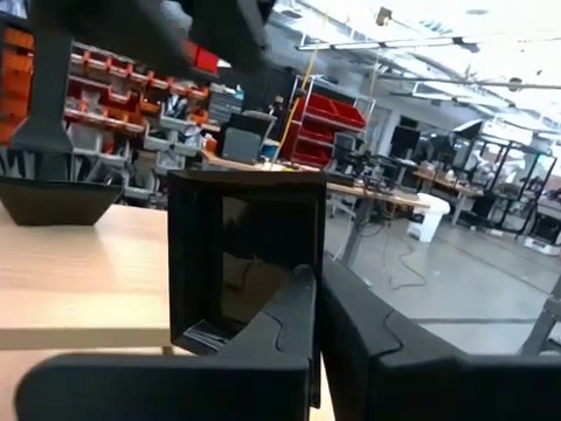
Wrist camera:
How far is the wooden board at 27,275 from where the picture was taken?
0.7 feet, roughly.
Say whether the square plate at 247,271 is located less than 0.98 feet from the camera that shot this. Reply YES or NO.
YES
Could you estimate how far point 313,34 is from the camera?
I'd estimate 15.1 feet.
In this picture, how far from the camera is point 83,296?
The depth is 0.7 feet.
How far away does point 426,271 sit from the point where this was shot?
It's roughly 11.8 feet from the lens.
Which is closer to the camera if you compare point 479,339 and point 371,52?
That's point 479,339.
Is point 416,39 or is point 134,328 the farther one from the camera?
It's point 416,39.
